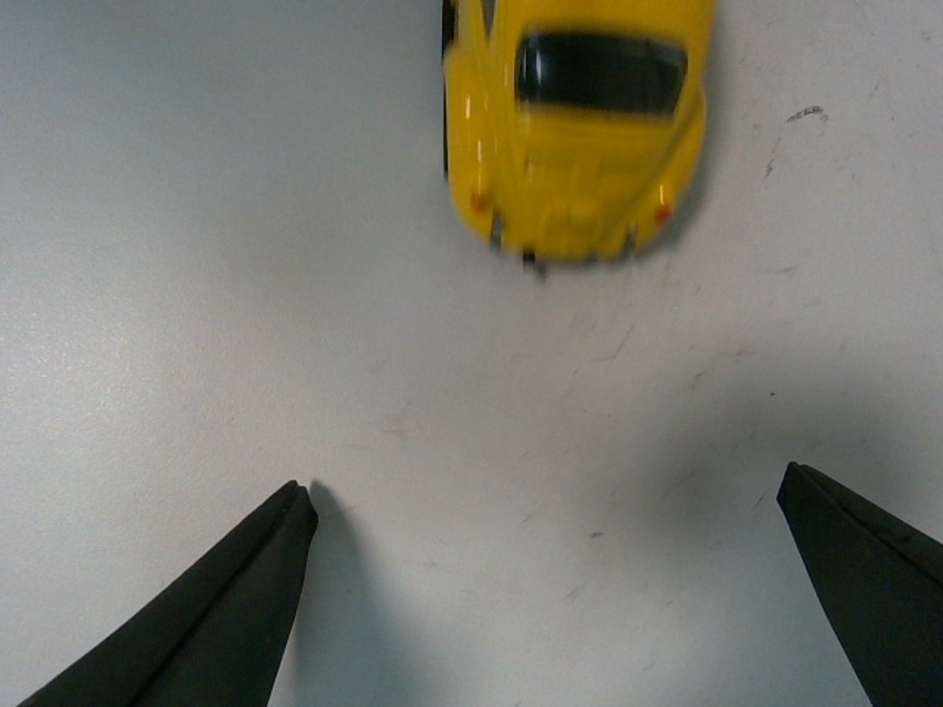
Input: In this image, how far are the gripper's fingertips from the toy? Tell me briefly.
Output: 0.059 metres in a straight line.
